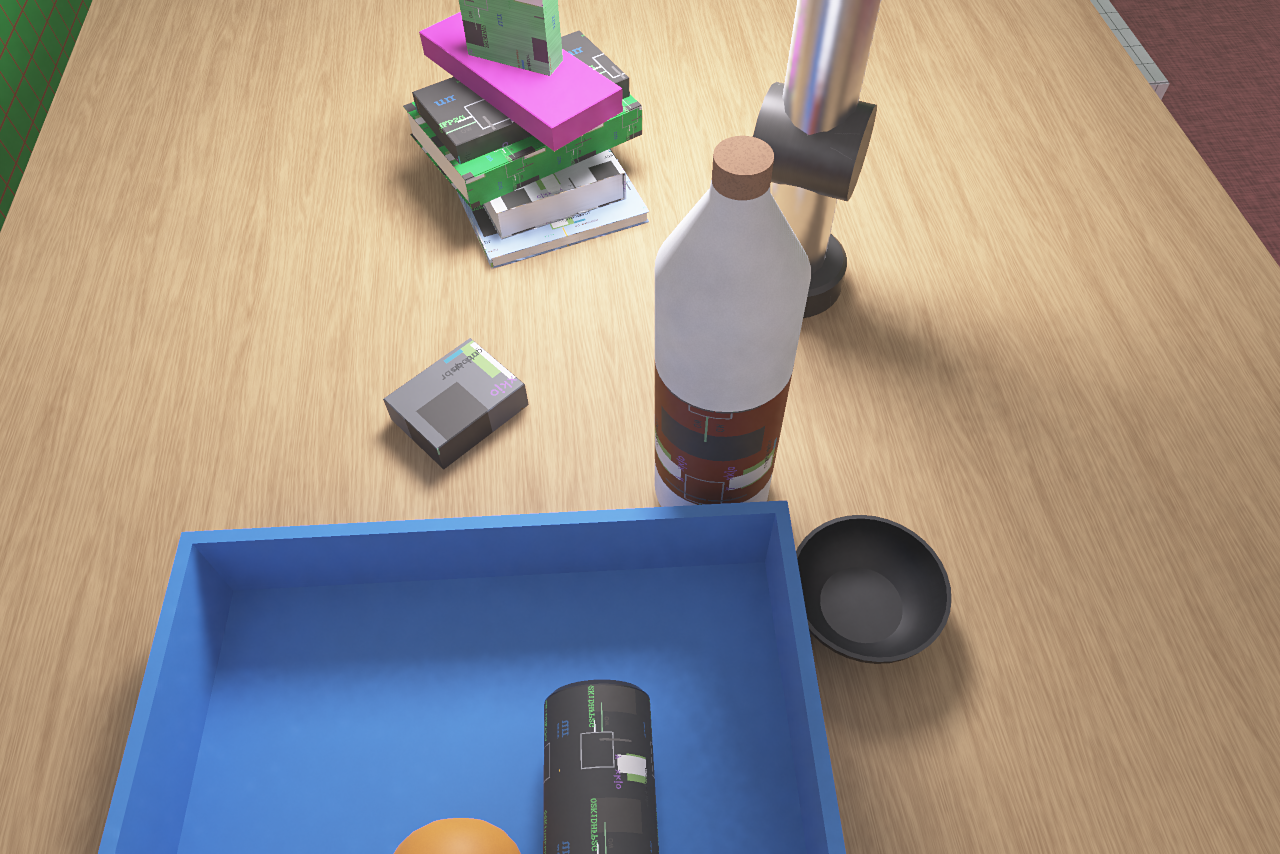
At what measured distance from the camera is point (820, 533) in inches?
25.67

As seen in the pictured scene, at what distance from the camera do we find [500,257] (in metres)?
0.843

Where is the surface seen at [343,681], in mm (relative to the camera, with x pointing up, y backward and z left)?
(-171, -625, 200)

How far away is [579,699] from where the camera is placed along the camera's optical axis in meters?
0.550

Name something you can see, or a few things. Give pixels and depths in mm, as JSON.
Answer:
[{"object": "bowl", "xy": [872, 589], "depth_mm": 657}]

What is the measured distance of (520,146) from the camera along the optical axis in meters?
0.825

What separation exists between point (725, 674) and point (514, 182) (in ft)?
1.545

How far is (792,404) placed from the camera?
0.756 metres

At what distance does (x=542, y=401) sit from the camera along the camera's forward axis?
761 millimetres

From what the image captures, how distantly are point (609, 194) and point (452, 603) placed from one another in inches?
16.36

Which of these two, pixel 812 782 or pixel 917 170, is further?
pixel 917 170

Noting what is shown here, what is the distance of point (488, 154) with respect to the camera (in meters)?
0.819

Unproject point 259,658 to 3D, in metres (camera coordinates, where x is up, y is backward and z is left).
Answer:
(-0.158, -0.635, 0.260)

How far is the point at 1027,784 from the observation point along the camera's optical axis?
58.4 centimetres

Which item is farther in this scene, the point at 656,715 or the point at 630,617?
the point at 630,617

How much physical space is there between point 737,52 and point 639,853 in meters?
0.844

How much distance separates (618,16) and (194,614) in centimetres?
80.8

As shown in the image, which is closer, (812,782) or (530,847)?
(812,782)
